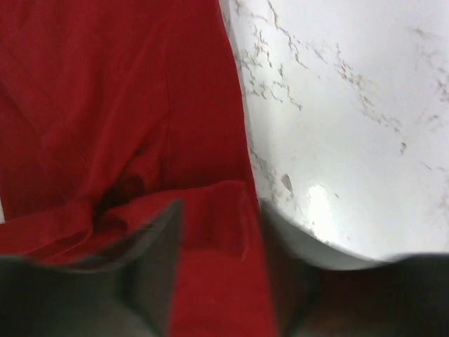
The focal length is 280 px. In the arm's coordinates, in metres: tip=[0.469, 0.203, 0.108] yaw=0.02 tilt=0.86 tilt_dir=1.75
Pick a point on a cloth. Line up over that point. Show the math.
Cloth: at (122, 111)
Going straight down, the gripper lands at: (236, 193)
Offset right in the image ≈ -0.094 m
Offset up in the image ≈ 0.068 m
Image right, in the arm's axes = (cos(yaw), sin(yaw)) = (cos(0.02), sin(0.02)) = (1.000, 0.020)
Image up, in the arm's axes = (-sin(yaw), cos(yaw)) = (-0.020, 1.000)
Move = offset right * image right + offset up * image up = -0.094 * (1.000, 0.020) + 0.068 * (-0.020, 1.000) = (-0.095, 0.066) m
Goal = tip + move = (0.469, 0.203) + (-0.095, 0.066) = (0.374, 0.269) m
Length of the move = sqrt((-0.095)^2 + 0.066^2) = 0.116 m
Lined up before the move (within 0.02 m)? 0.116 >= 0.02, so no
